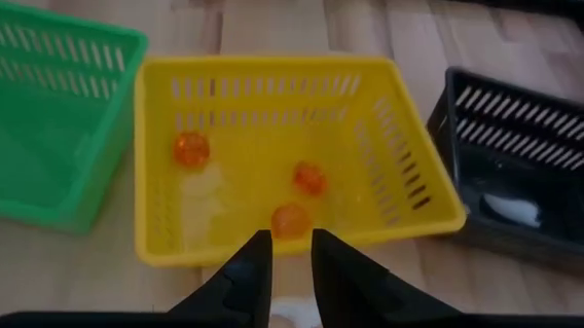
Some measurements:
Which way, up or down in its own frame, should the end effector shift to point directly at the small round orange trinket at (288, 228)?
Down
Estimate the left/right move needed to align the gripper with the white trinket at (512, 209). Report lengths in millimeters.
Right 166 millimeters
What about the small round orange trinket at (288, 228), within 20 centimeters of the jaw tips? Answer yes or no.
Yes
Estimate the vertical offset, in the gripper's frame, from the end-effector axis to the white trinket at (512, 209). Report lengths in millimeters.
Down 39 millimeters
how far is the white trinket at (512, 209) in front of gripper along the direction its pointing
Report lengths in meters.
~0.113 meters
